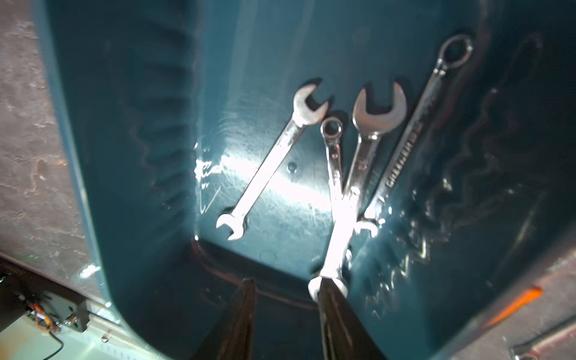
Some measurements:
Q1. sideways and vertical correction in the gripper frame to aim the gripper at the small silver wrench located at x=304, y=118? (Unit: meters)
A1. 0.011m right; 0.064m up

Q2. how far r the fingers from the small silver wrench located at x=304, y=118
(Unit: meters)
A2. 0.086m

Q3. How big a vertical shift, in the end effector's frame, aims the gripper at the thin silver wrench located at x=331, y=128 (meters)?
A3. 0.059m up

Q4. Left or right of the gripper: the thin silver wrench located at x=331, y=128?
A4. right

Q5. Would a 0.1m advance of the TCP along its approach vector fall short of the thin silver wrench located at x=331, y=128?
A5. no

